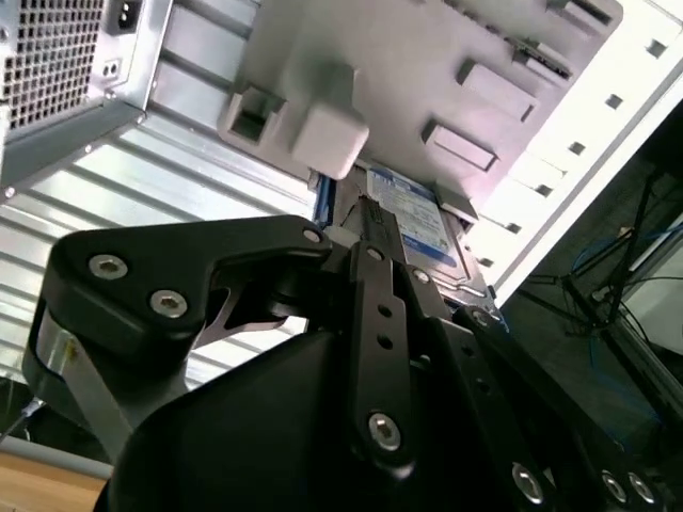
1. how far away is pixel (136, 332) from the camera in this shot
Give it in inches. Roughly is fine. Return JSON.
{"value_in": 3}
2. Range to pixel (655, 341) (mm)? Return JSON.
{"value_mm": 1336}
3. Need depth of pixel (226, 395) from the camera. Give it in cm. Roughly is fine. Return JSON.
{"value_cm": 7}
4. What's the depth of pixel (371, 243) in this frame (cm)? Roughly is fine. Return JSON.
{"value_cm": 12}
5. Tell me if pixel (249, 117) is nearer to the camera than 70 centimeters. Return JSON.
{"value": true}
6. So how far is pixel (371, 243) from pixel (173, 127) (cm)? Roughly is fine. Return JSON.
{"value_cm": 27}
